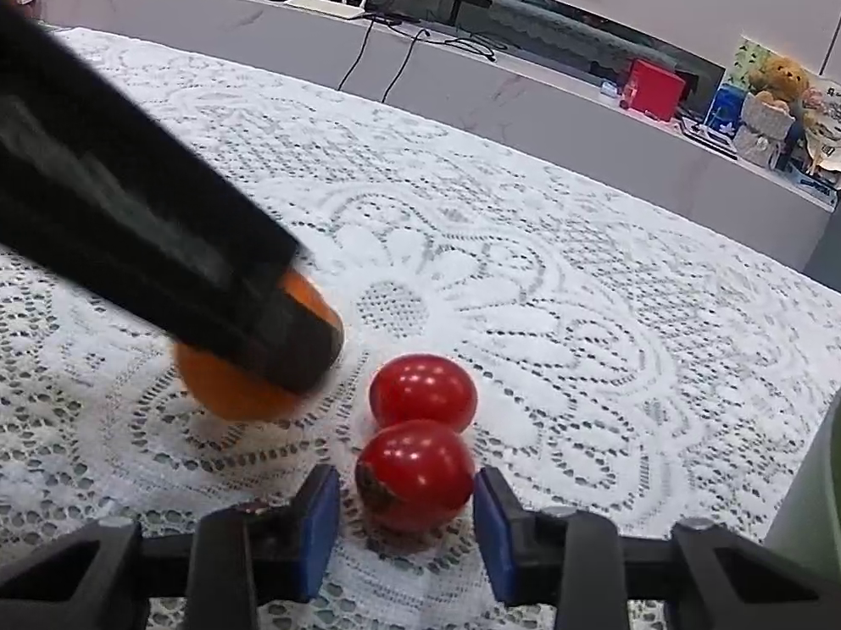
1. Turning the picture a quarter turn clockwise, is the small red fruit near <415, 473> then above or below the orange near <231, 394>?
below
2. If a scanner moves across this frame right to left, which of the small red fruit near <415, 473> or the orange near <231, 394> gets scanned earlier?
the small red fruit
